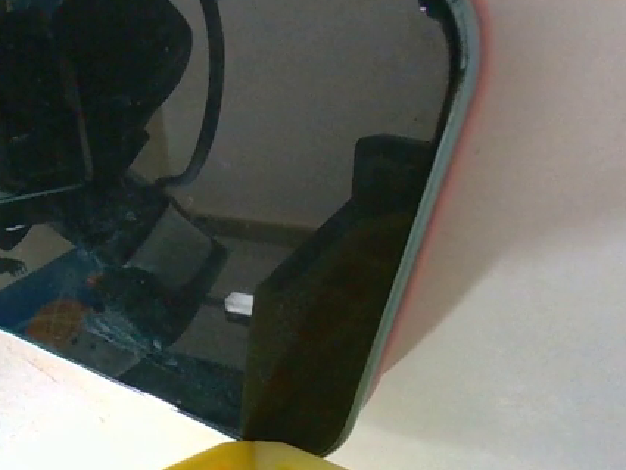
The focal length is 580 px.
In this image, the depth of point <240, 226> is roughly 0.089 meters.
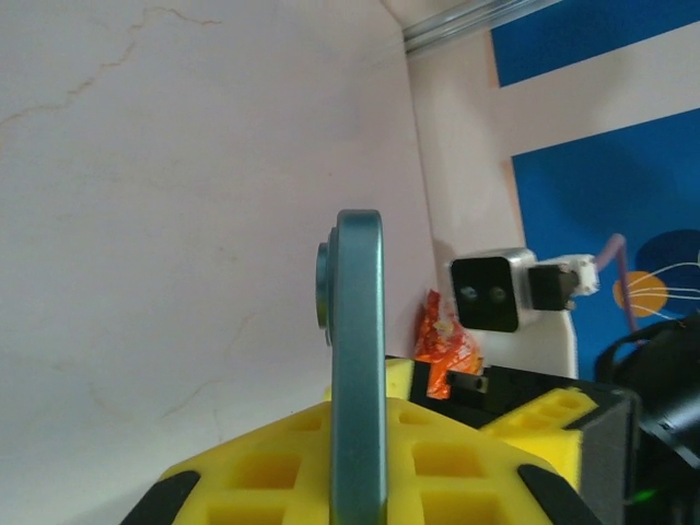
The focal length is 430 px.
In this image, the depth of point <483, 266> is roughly 0.229 meters.
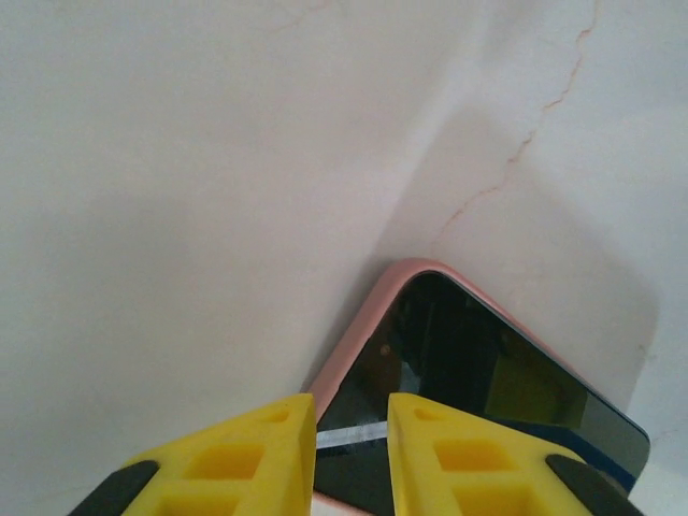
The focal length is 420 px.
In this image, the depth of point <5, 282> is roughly 0.089 meters.
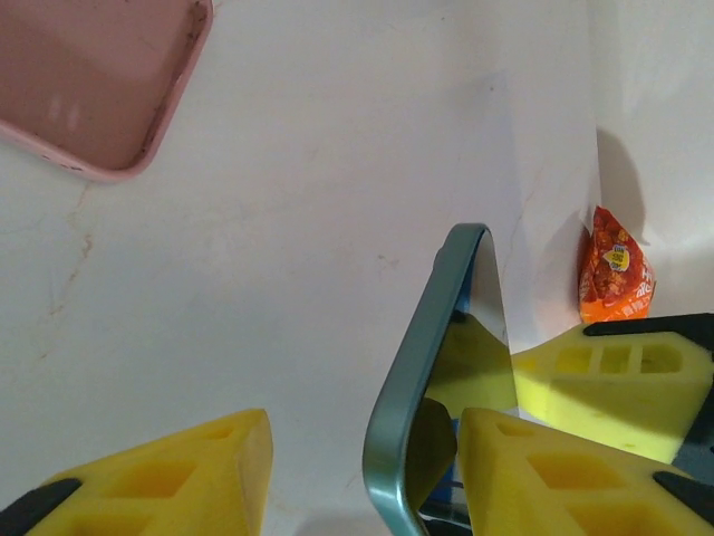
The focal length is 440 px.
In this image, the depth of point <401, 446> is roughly 0.075 meters.
